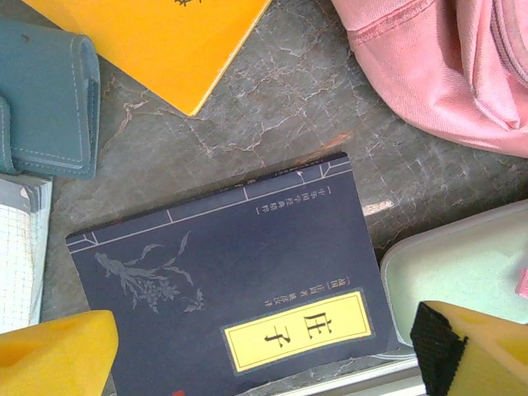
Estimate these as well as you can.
Query: Moving forward 200 mm along where it's aimed, does the hand stay short of the orange book at <157, 41>?
Result: no
Query: How far to the left or right of where the gripper is pointing is the orange book at <157, 41>? Answer in mm. Roughly is fine.
Result: left 56 mm
Query: Along the approach vector, what's the offset from the TCP to the navy book at <231, 280>? Answer in mm. Roughly is fine.
Result: approx. 95 mm
Query: In this wrist-cam shot, is the navy book at <231, 280> right of the fingers?
Result: no
